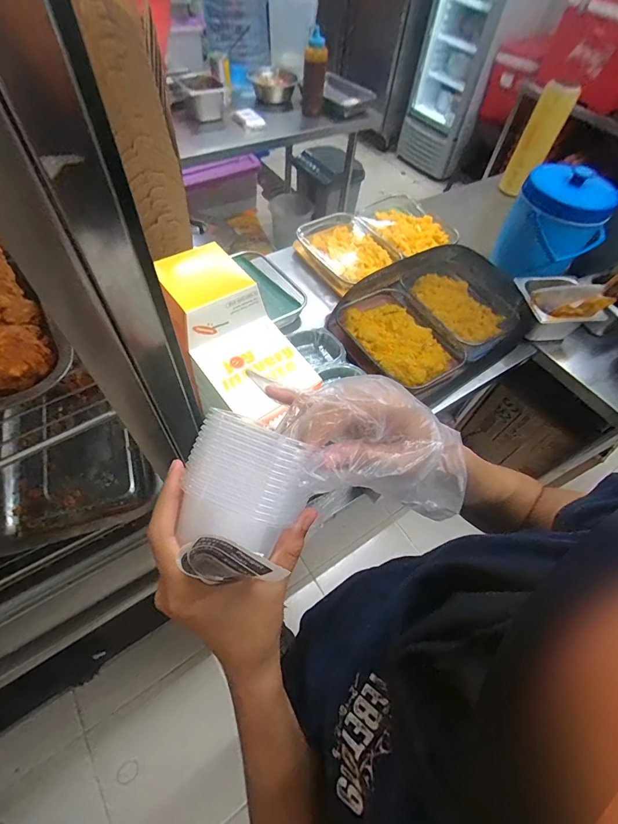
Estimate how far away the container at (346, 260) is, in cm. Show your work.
Edges: (293, 245), (399, 259)
Real size ≈ 30.9 cm
Apparent size = sqrt((399 - 293)^2 + (259 - 245)^2) = 107 px
Focal length ≈ 370 px
Distance = focal length * real size / apparent size = 370 * 30.9 / 107 = 106.9 cm
